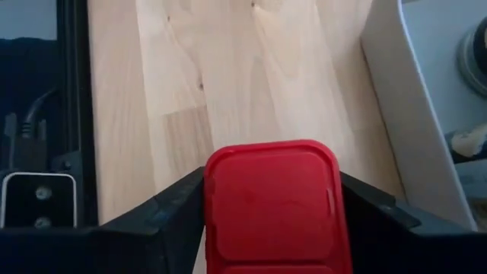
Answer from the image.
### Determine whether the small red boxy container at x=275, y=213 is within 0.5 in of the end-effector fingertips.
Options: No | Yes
No

